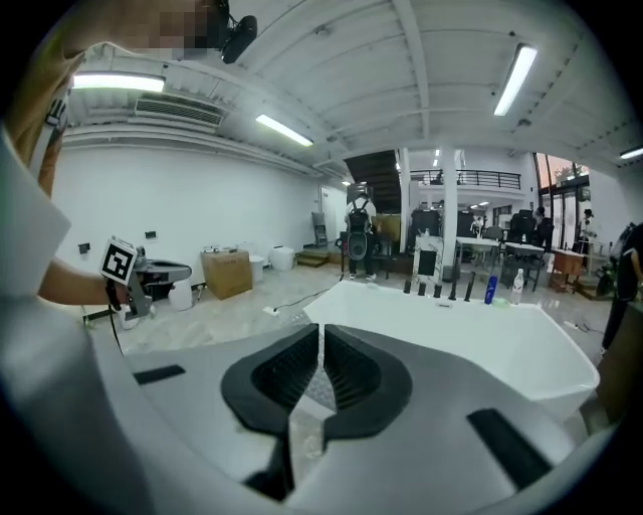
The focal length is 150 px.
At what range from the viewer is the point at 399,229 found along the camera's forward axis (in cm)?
295.0

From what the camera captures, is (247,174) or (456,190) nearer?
(456,190)

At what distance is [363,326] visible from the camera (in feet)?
3.42

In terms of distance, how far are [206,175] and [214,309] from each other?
7.562 ft

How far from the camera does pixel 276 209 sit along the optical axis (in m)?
3.58

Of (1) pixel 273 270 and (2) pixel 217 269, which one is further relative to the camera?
(1) pixel 273 270

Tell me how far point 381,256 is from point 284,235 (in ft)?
7.95

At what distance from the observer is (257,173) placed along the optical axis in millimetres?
3038

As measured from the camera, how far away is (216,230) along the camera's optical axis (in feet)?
8.22

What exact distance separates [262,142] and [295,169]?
4.133 feet

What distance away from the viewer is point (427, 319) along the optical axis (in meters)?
0.81

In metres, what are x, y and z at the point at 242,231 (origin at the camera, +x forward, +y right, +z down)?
(2.935, -1.640, -0.423)

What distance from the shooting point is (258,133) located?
2306mm

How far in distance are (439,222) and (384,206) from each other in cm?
171.4

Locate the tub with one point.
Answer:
[472, 333]

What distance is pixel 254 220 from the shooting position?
3140 millimetres

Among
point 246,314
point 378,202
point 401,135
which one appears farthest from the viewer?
point 378,202

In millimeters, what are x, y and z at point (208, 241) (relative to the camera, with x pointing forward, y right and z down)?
(2399, -2068, -188)
